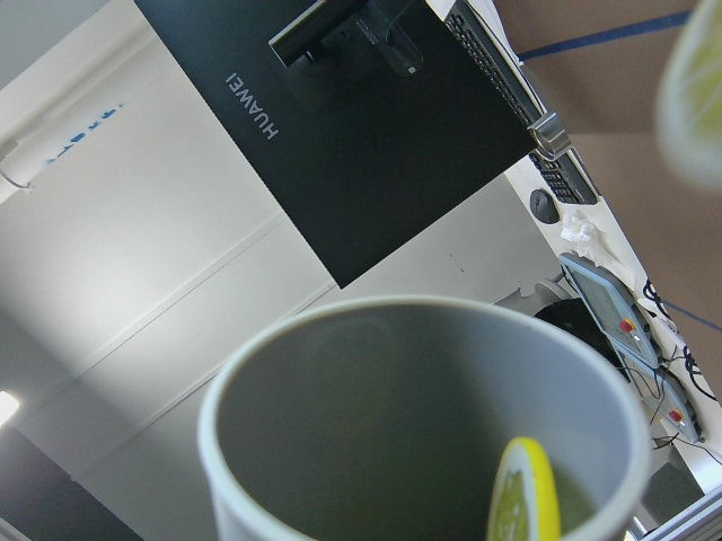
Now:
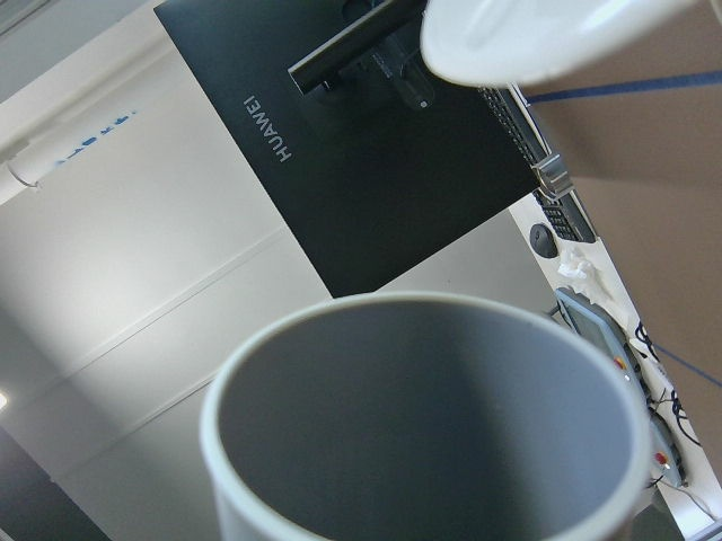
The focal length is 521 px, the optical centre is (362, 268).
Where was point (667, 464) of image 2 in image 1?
[682, 421]
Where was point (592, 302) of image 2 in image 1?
[597, 265]
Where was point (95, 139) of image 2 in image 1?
[83, 135]
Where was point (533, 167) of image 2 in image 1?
[528, 128]
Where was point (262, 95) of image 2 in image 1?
[244, 71]
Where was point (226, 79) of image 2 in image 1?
[206, 58]
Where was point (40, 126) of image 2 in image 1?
[26, 126]
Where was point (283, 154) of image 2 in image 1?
[270, 132]
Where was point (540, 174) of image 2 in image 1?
[537, 134]
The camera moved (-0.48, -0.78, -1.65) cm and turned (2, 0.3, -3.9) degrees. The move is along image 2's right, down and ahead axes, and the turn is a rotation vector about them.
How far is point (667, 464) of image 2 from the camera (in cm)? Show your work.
Same point in image 1: (682, 421)
Lens distortion: small
With the camera's turn undone = (682, 421) rotated by (-2, -0.3, 3.9) degrees = (670, 462)
Parallax in x = 670 - 667 = 3 px, too small to triangulate
Depth by eye: about 135.2 cm
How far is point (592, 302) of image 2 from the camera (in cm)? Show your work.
Same point in image 1: (597, 265)
Lens distortion: small
With the camera's turn undone = (597, 265) rotated by (-2, -0.3, 3.9) degrees = (593, 299)
Parallax in y = 299 - 302 = -3 px, too small to triangulate
Depth by eye: about 120.4 cm
